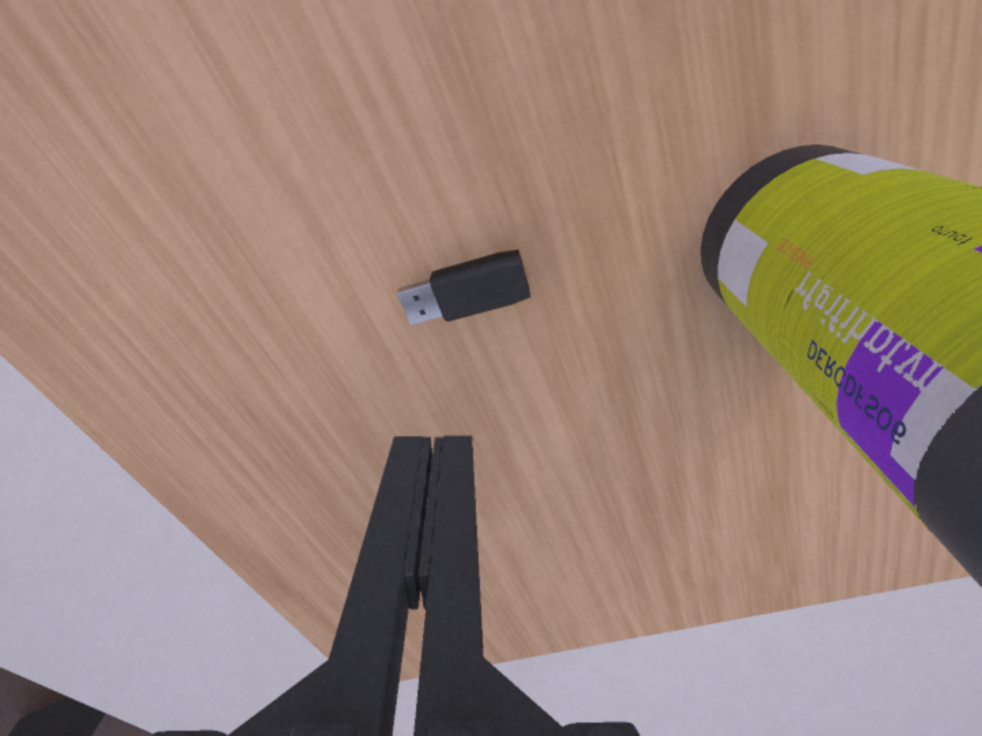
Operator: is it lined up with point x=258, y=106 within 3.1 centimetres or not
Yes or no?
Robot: No.
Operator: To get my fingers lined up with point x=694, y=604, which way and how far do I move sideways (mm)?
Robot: Roughly 119 millimetres to the right for point x=694, y=604.
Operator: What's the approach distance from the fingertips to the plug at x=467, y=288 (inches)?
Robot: That'd be 2.7 inches.
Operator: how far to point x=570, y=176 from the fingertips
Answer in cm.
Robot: roughly 9.3 centimetres
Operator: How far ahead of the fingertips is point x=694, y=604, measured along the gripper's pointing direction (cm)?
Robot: 7.2 centimetres.
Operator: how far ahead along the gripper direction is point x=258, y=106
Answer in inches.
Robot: I'd say 3.2 inches.
